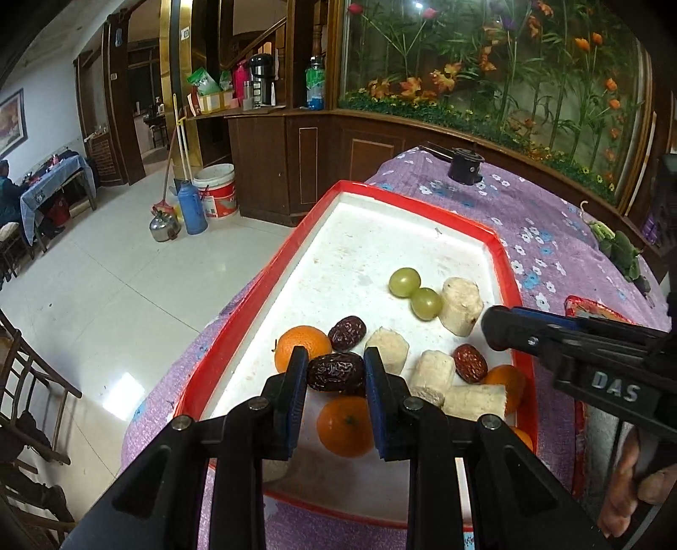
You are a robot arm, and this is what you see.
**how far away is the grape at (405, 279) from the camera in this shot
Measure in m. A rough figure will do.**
0.20

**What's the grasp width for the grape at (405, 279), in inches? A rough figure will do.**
1

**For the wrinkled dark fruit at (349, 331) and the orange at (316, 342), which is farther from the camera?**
wrinkled dark fruit

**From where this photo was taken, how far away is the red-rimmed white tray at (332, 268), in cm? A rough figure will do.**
23

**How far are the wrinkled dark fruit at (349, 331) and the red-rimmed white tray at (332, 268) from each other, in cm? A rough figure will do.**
8

